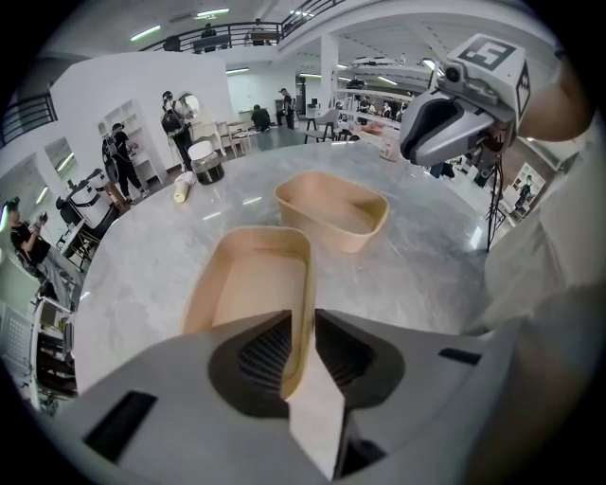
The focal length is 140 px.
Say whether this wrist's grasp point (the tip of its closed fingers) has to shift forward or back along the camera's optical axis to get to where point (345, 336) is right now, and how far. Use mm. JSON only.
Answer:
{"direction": "back", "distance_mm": 45}

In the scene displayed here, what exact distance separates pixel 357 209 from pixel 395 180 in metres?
0.205

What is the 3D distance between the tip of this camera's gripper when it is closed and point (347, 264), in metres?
0.092

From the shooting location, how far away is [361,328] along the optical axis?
0.067m

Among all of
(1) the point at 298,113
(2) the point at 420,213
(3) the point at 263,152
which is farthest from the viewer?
(1) the point at 298,113

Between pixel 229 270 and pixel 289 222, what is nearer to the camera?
pixel 229 270

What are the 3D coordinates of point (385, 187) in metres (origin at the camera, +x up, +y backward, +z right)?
(0.132, -0.305, 0.203)

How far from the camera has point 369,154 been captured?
0.444 metres

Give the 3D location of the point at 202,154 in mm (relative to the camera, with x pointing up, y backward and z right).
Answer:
(217, -281, -251)

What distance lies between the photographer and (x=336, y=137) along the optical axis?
2.088 m

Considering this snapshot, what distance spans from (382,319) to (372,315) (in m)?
0.012

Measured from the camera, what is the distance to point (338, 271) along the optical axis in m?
0.177

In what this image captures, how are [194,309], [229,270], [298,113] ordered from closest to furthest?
[194,309] < [229,270] < [298,113]

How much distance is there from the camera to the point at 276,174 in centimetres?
34.4

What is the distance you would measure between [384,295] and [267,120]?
204.83 inches

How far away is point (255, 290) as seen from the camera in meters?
0.151

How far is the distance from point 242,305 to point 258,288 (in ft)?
0.086

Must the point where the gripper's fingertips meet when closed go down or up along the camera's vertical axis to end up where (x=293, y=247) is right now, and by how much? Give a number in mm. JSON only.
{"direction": "up", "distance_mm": 46}

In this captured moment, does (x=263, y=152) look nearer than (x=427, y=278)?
No

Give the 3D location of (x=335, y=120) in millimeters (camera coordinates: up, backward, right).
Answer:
(1825, -1747, 503)

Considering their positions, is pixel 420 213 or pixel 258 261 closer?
pixel 258 261

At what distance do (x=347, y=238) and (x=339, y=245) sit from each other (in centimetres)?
2.0

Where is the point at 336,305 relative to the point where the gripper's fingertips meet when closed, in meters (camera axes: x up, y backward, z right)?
(-0.019, -0.041, 0.031)

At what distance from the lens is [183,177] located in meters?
0.328

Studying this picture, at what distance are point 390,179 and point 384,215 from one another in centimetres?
23.4

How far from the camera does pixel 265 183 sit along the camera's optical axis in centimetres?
31.7

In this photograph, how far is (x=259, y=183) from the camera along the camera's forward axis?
31.9cm
